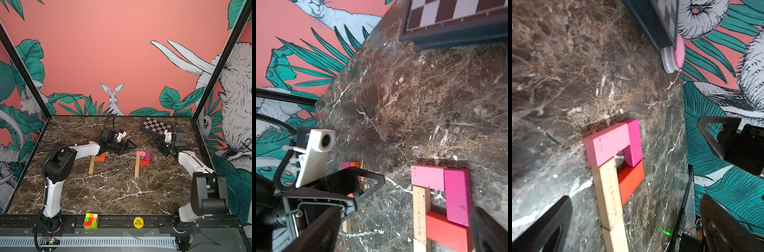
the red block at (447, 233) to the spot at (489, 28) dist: 0.232 m.
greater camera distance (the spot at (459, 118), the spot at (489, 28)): The spot at (459, 118).
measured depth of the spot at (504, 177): 0.140 m.
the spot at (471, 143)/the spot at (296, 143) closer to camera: The spot at (471, 143).
